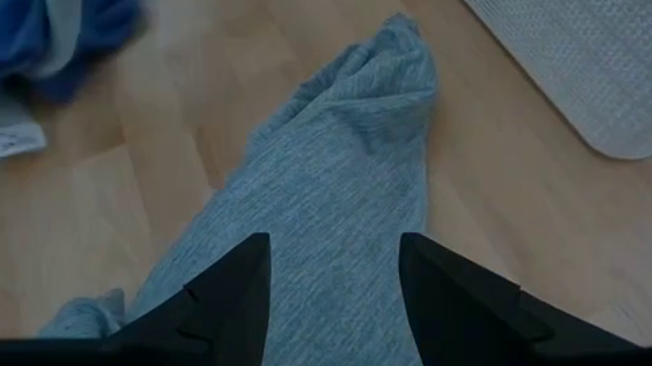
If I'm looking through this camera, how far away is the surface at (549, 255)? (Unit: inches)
That's 9.6 inches.
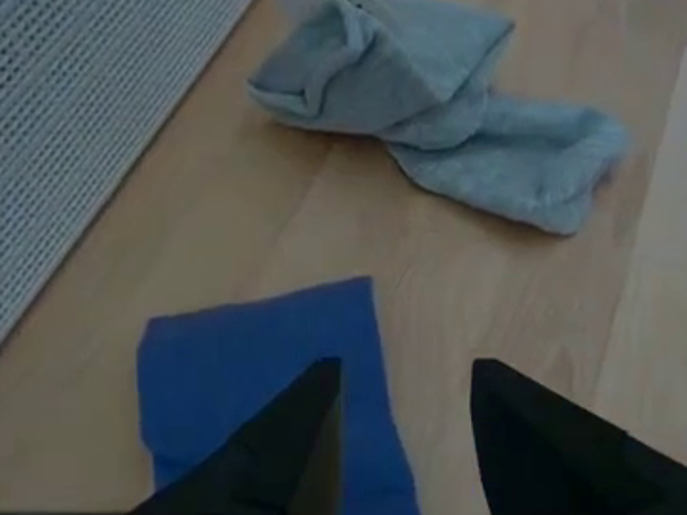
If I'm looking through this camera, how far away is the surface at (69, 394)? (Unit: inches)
That's 8.6 inches.
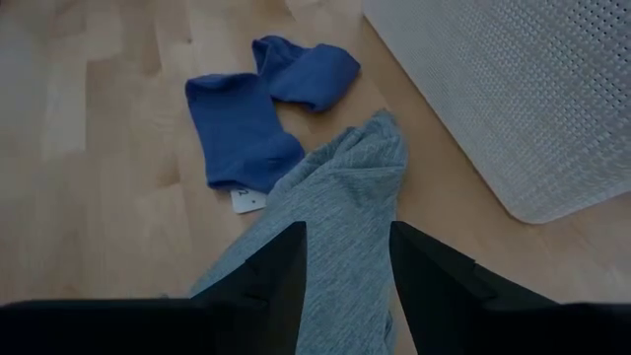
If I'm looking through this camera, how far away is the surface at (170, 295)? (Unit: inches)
That's 9.7 inches.
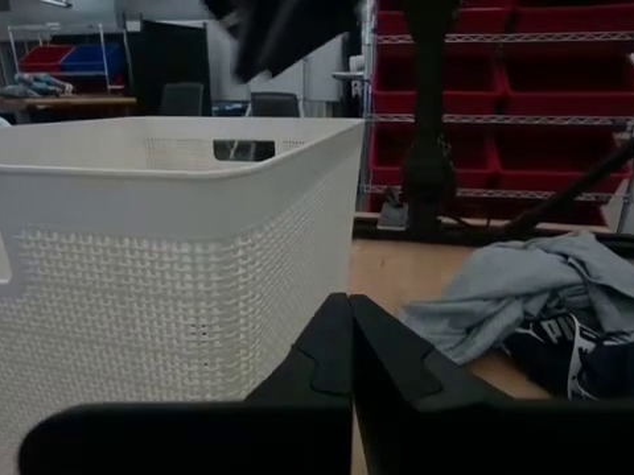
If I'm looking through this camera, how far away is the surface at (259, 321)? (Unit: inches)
That's 7.5 inches.
